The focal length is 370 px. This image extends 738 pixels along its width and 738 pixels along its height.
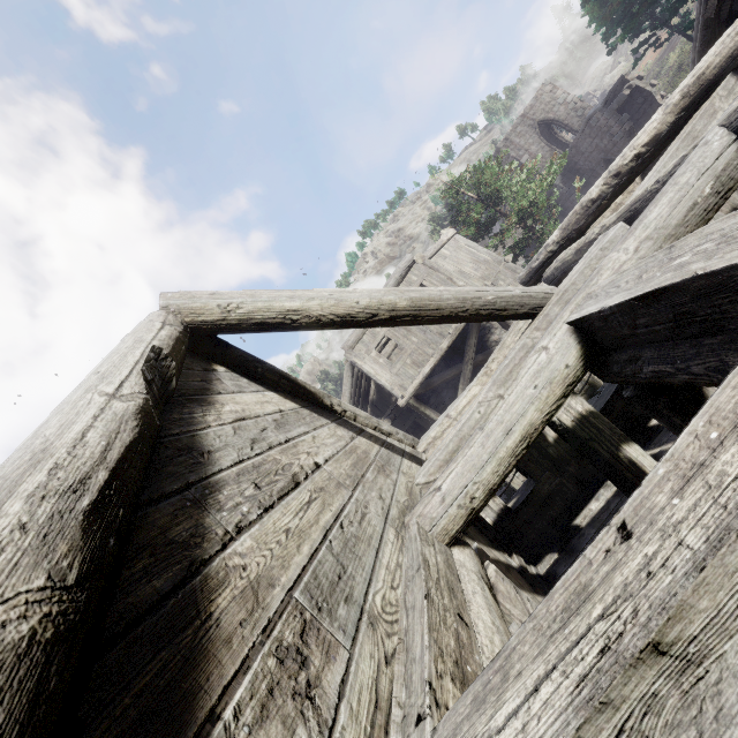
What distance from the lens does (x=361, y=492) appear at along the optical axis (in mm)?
3244

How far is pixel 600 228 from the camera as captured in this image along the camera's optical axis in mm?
5125

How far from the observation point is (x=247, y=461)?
2439mm

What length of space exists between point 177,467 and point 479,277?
607 inches

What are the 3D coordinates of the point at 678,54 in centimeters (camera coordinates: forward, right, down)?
(2891, 2425, -2462)

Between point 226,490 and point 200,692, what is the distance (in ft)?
3.36

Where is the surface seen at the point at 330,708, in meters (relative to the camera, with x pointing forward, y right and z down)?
(1.27, -0.13, 1.17)

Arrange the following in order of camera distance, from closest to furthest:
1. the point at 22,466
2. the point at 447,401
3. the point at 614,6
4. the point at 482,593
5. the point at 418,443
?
the point at 22,466 → the point at 482,593 → the point at 418,443 → the point at 447,401 → the point at 614,6

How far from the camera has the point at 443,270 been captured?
1360cm

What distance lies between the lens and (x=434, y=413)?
1442cm

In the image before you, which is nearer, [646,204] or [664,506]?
[664,506]

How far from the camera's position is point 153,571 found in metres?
1.31

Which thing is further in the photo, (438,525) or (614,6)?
(614,6)

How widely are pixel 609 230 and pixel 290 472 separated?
4.83 meters

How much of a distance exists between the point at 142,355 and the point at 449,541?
2.71m

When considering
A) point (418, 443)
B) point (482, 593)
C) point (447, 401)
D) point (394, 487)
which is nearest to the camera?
point (482, 593)

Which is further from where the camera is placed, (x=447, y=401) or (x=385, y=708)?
(x=447, y=401)

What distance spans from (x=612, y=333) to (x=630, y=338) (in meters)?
0.13

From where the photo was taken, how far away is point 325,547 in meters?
2.14

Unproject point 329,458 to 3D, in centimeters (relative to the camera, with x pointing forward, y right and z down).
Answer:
(350, -38, 85)

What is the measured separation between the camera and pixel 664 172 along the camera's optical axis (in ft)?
12.3

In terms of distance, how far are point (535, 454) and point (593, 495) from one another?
3.95ft

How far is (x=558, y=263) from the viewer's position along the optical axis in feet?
20.9
